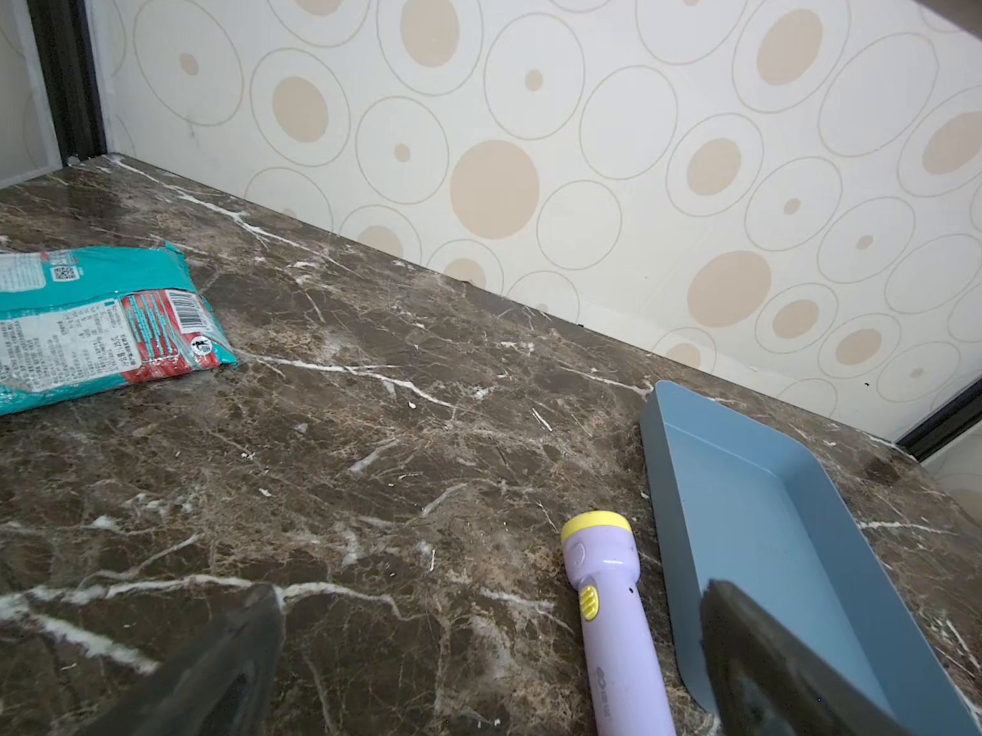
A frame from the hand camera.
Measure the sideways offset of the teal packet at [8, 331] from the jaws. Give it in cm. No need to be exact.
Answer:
left by 26 centimetres
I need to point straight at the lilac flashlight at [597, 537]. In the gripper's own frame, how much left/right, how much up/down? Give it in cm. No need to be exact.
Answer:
right by 7 centimetres, then down by 11 centimetres
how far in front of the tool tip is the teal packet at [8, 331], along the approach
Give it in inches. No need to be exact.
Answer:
about 6 inches
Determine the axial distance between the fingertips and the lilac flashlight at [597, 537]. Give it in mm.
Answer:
about 123 millimetres
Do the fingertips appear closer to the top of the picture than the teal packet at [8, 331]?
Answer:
no
